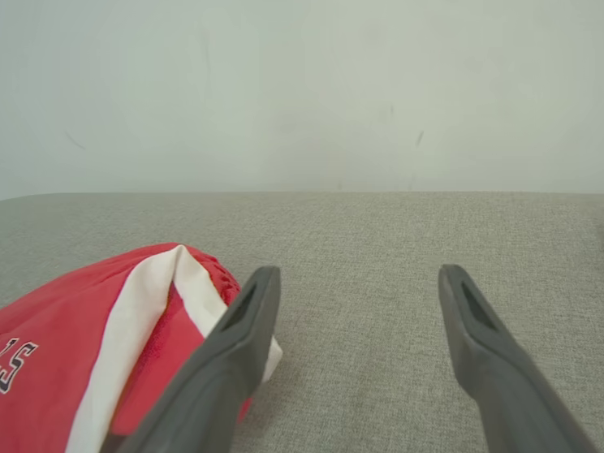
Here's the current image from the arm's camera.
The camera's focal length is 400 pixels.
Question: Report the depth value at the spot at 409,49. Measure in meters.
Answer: Approximately 0.421 m.

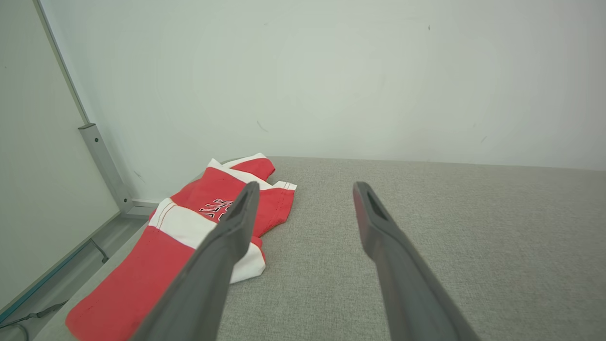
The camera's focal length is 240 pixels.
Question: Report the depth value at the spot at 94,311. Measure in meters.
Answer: Approximately 0.202 m.

